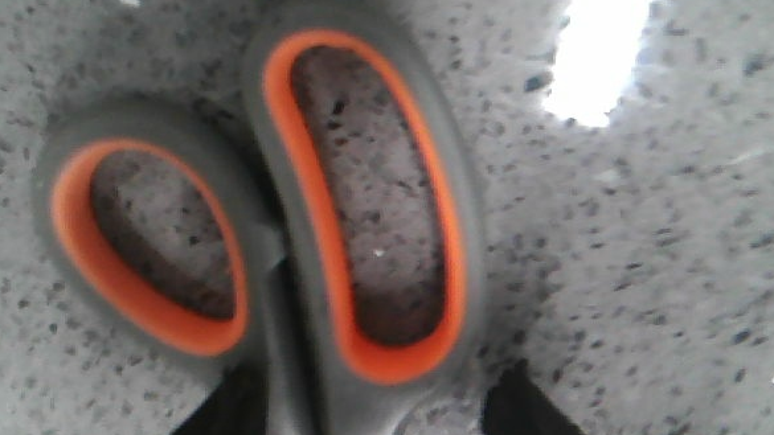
The approach-axis offset between the TCP and the scissors at x=352, y=275 is 0.6 inches.
To line the gripper up with the scissors at x=352, y=275 in its own frame, it must move 0.8 inches up.
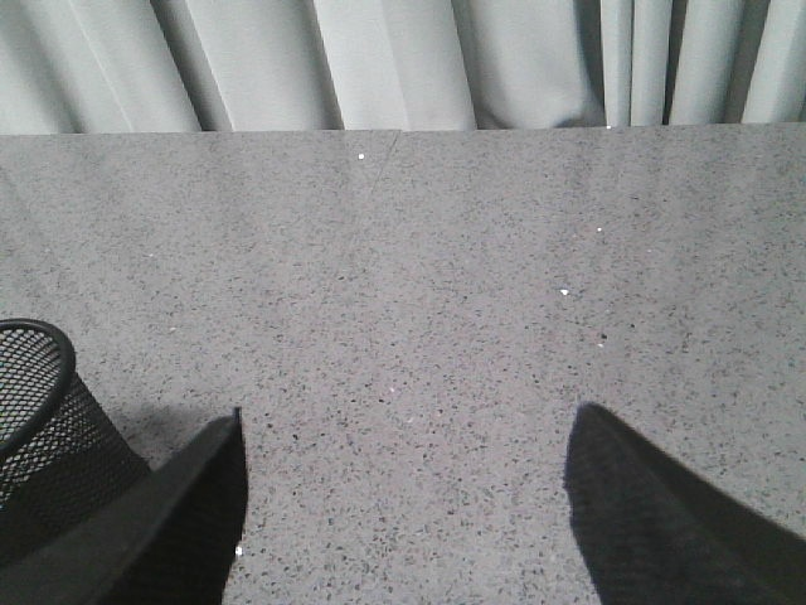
The approach-axis offset between the TCP and the bucket at x=45, y=430 is 4.6 inches.
